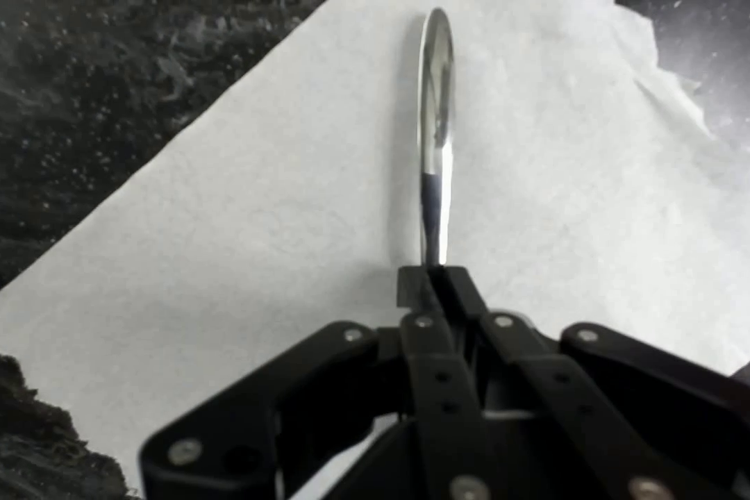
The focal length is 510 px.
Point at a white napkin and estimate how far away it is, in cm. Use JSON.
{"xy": [244, 247], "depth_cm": 18.1}
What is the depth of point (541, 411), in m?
0.094
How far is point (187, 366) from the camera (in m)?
0.187
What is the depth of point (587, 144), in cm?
17.8
